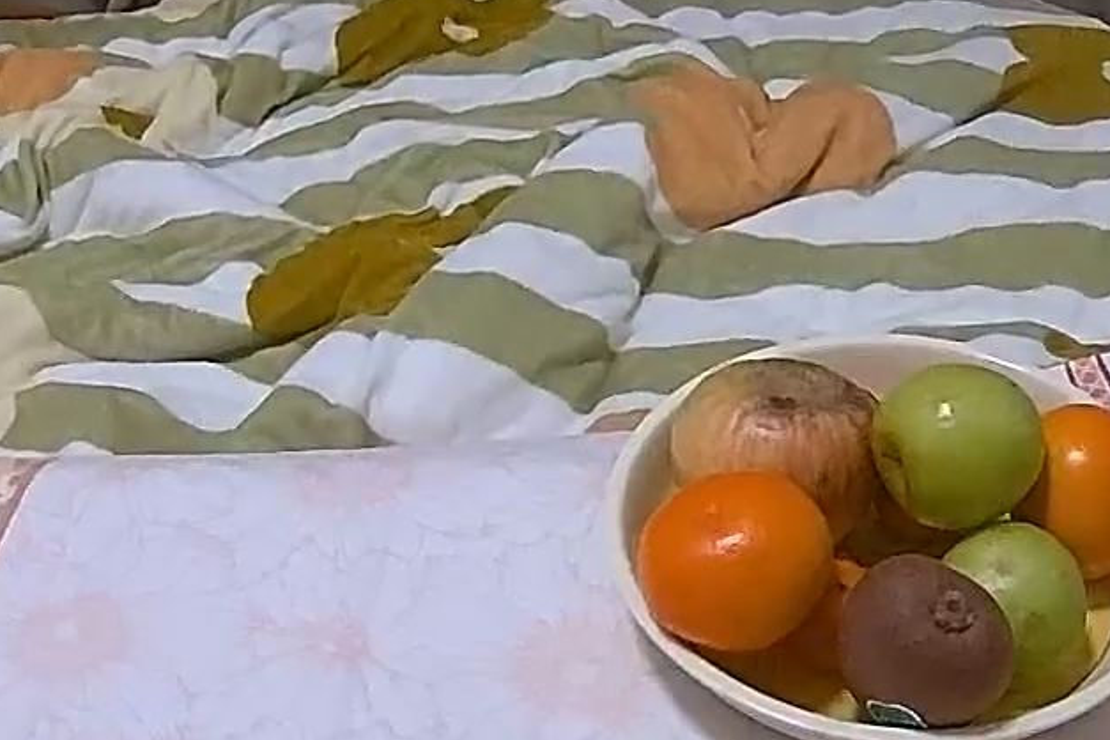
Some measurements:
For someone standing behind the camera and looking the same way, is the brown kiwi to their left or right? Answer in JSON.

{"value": "right"}

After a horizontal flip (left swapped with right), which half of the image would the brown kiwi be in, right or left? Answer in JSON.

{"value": "left"}

